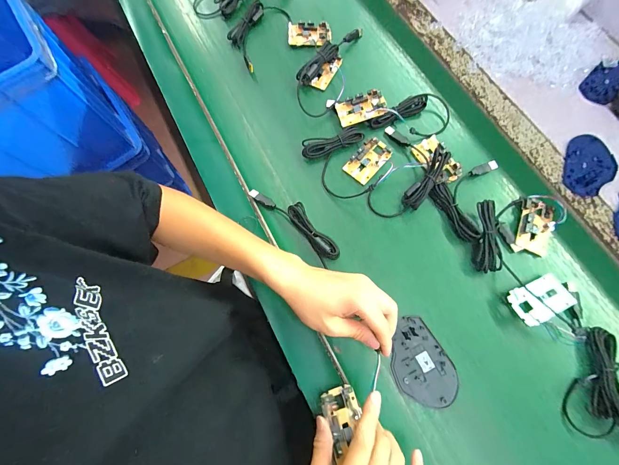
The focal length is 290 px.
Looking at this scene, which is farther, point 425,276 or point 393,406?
point 425,276

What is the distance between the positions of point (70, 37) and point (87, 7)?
0.229m

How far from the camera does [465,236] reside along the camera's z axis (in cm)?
41.2

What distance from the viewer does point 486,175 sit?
443 millimetres

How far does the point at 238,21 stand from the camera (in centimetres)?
55.6

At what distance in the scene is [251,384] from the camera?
35.6 cm

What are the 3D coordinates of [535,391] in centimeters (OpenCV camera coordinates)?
(28.4, 20.0, 35.9)

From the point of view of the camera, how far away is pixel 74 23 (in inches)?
47.52

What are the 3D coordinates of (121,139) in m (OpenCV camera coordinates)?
(-0.600, -0.297, 0.912)

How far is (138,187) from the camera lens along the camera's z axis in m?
0.337

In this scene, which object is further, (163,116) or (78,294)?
(163,116)

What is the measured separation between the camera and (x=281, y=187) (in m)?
0.451

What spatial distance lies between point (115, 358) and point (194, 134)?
1.208ft

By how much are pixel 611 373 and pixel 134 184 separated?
617mm

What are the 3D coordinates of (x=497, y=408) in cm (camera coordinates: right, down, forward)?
(23.2, 21.7, 35.2)

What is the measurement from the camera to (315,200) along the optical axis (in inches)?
17.38

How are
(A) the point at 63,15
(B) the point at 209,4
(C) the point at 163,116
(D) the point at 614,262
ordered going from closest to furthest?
(D) the point at 614,262
(B) the point at 209,4
(A) the point at 63,15
(C) the point at 163,116

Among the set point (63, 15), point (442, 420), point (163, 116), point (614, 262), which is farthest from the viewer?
point (163, 116)

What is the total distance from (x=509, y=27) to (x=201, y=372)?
0.733 m

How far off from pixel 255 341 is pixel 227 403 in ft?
0.436

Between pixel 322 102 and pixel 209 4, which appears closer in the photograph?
pixel 322 102

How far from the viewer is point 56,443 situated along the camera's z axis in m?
0.156

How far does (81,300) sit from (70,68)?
0.906m
